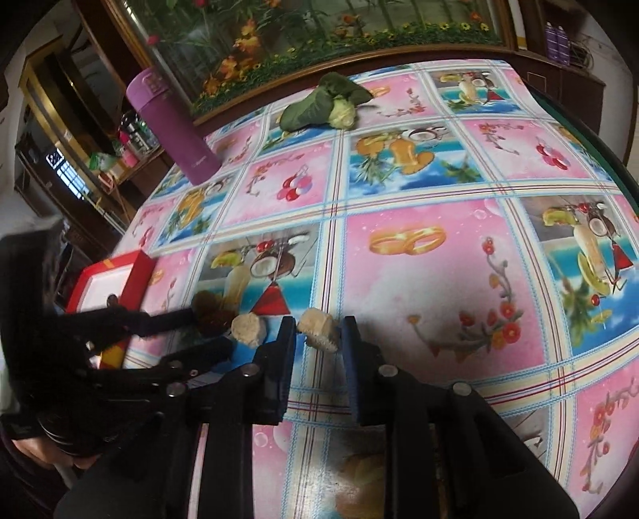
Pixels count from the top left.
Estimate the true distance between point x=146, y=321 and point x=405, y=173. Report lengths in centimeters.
Roughly 24.1 cm
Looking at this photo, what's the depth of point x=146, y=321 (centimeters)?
Roughly 14.5 cm
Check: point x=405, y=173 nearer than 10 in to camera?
Yes
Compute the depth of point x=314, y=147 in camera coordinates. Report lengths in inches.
Roughly 11.1 in
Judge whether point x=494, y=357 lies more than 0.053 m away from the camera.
Yes
